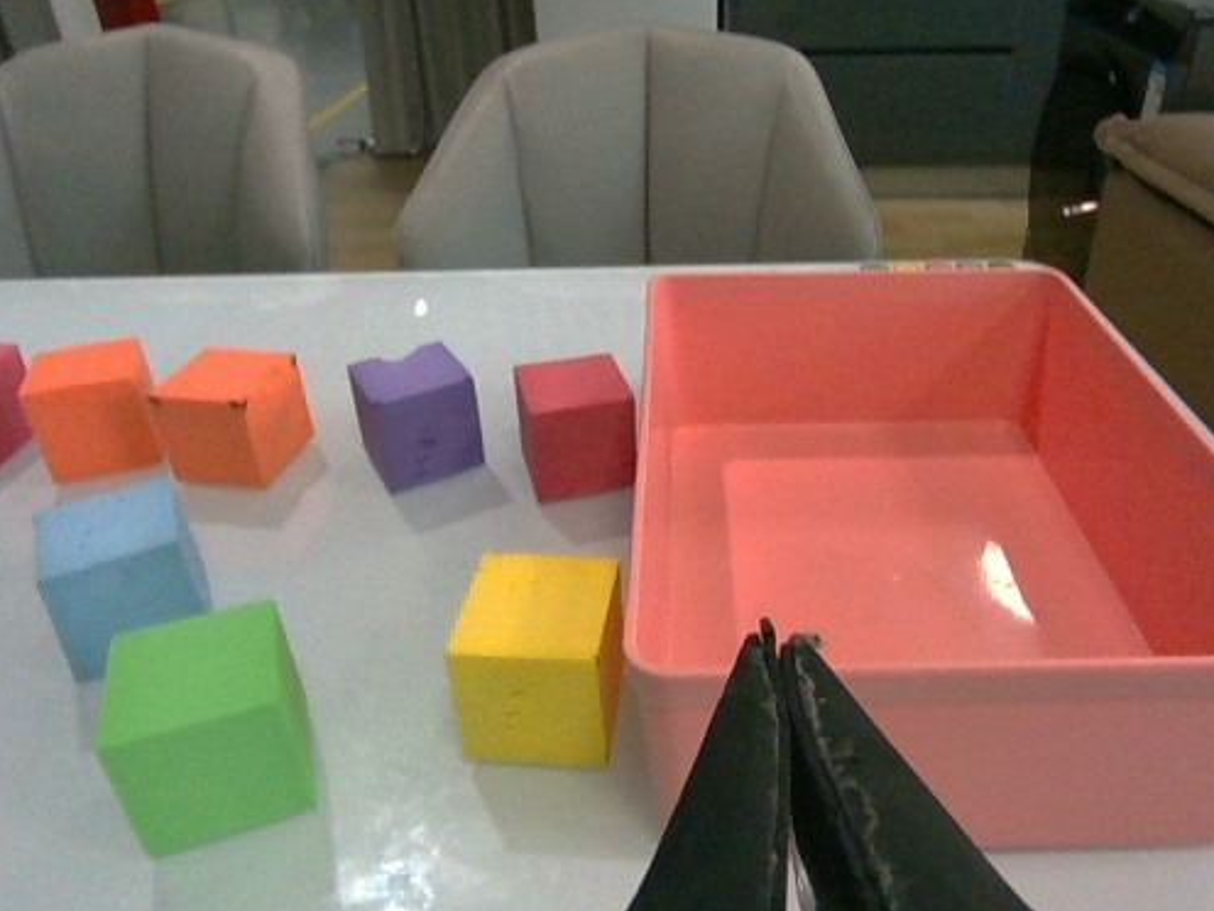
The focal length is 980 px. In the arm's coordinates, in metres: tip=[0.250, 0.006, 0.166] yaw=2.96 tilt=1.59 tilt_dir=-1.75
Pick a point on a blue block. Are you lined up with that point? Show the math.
Blue block: at (123, 569)
Going straight down, the gripper lands: below the image
Offset right in the image ≈ -0.258 m
Offset up in the image ≈ 0.273 m
Image right, in the arm's axes = (cos(yaw), sin(yaw)) = (cos(2.96), sin(2.96)) = (-0.984, 0.181)
Image up, in the arm's axes = (-sin(yaw), cos(yaw)) = (-0.181, -0.984)
Move = offset right × image right + offset up × image up = -0.258 × (-0.984, 0.181) + 0.273 × (-0.181, -0.984) = (0.204, -0.315) m
New position = tip + move = (0.250, 0.006) + (0.204, -0.315) = (0.454, -0.309) m
Length of the move = √(0.204² + (-0.315)²) = 0.375 m
Lined up (within 0.02 m)? 0.375 ≥ 0.02, so no
